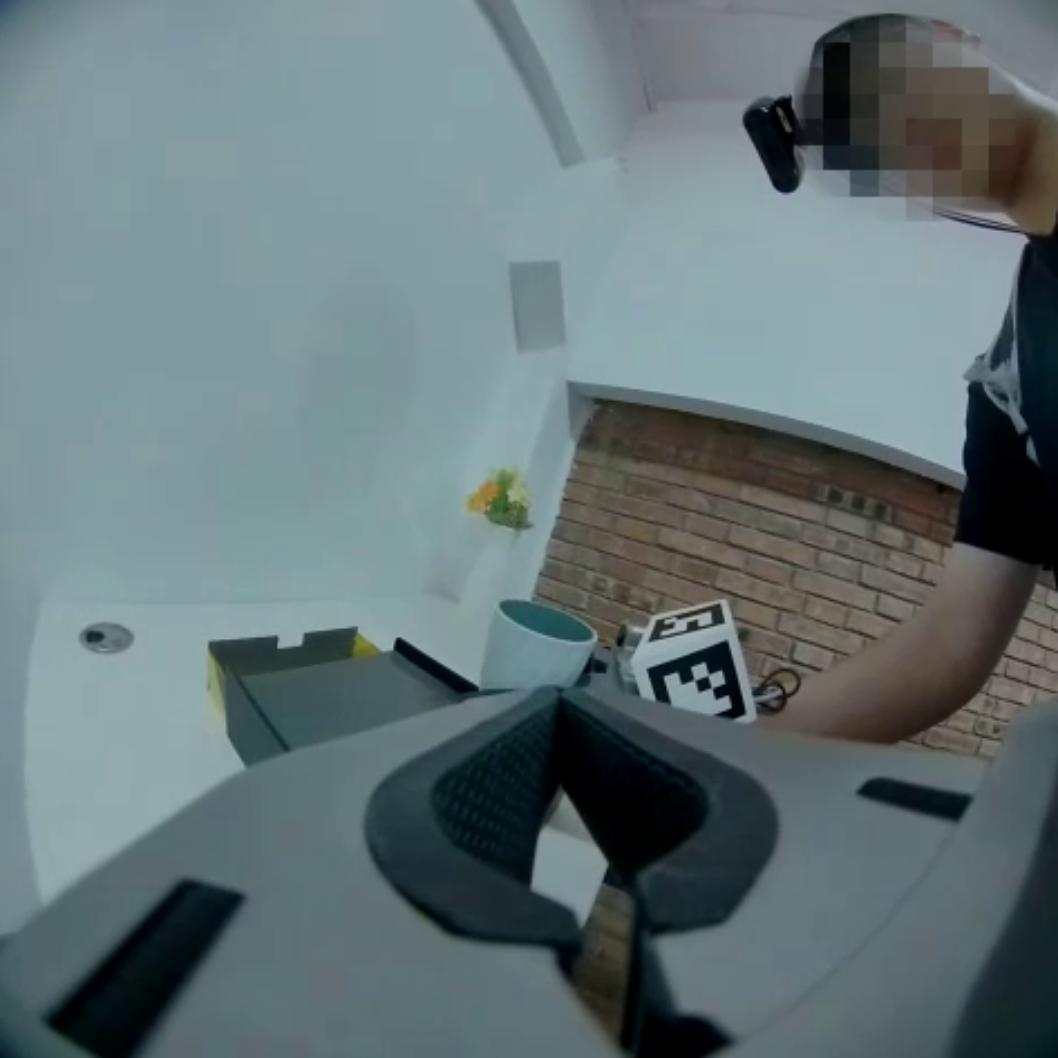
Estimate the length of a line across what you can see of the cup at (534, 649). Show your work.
Real span ≈ 7.1 cm
Opposite edges: (488, 641), (590, 659)
Span in the image = sqrt((590 - 488)^2 + (659 - 641)^2) = 104 px
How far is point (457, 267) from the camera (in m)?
0.596
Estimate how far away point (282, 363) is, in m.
0.384
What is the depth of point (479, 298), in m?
0.684
